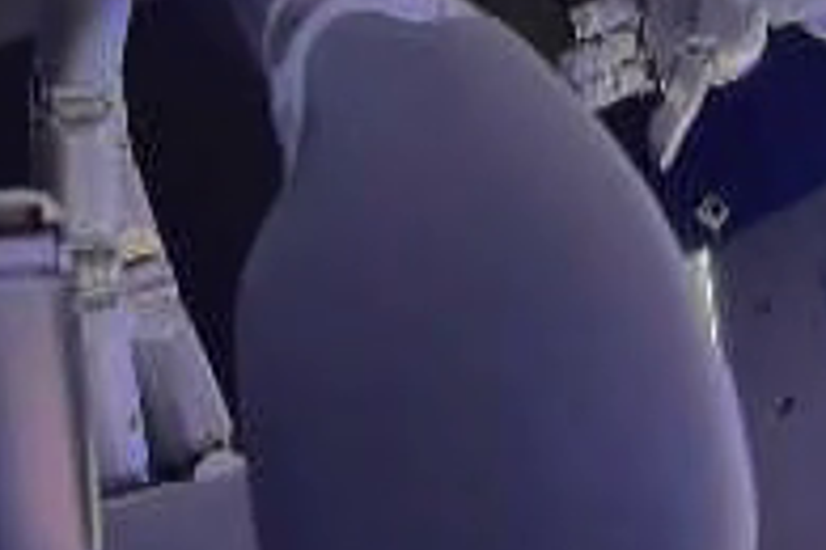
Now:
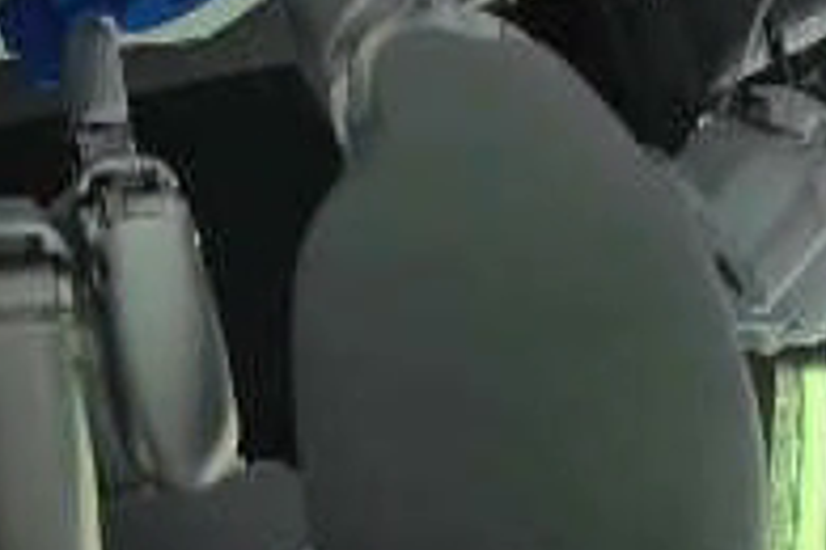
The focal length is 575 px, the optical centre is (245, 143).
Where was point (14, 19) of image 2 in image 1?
out of view
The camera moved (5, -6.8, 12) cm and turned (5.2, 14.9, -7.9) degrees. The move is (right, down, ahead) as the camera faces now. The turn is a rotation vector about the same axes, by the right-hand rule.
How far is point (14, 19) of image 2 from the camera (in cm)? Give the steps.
In image 1: out of view, so can't triangulate
Estimated depth ≈ 14.6 cm
